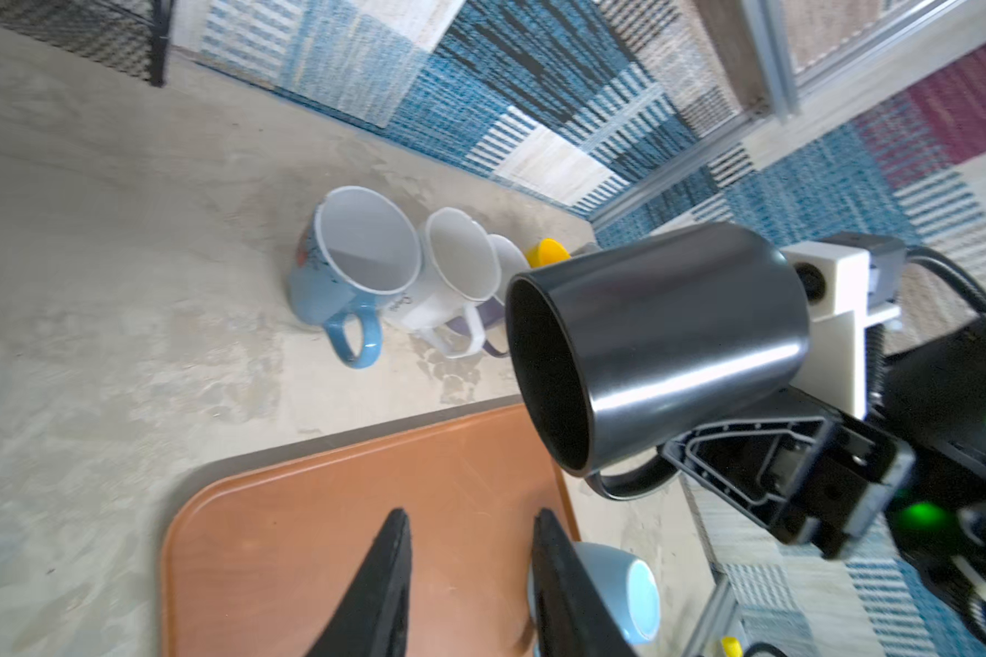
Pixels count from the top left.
if the hand moves 2.6 centimeters straight ahead, does it still fall short of the black mug near (657, 331)
(A) No
(B) Yes
Answer: B
Is the blue mug near (331, 294) on the gripper's right or left side?
(A) left
(B) right
Answer: A
How far must the arm move sideways so the gripper is aligned with the black mug near (657, 331)?
(A) left by 6.2 centimeters
(B) right by 6.2 centimeters
Answer: B
How far in front of the end effector tip, along its axis, is the blue mug near (331, 294)?
(A) 12.3 centimeters
(B) 26.2 centimeters
(C) 17.9 centimeters
(D) 38.3 centimeters
Answer: C
